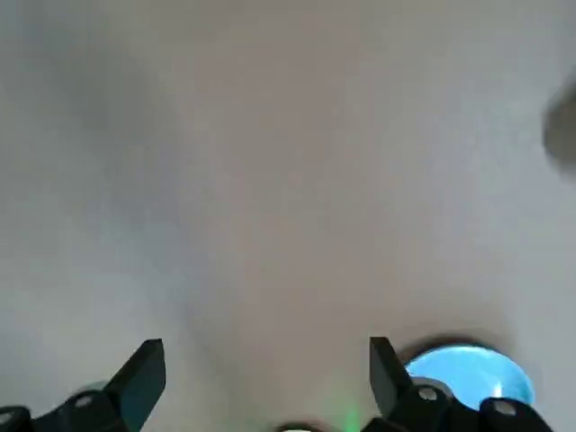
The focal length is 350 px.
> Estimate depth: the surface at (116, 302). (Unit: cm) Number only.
57.0
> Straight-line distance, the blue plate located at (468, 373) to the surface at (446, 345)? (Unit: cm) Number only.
6.0
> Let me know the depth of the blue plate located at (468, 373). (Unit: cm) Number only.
51.6
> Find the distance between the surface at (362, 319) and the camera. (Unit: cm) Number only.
51.4
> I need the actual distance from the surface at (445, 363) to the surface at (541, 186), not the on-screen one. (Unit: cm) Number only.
27.8
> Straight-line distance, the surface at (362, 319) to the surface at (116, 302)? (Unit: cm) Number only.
39.6
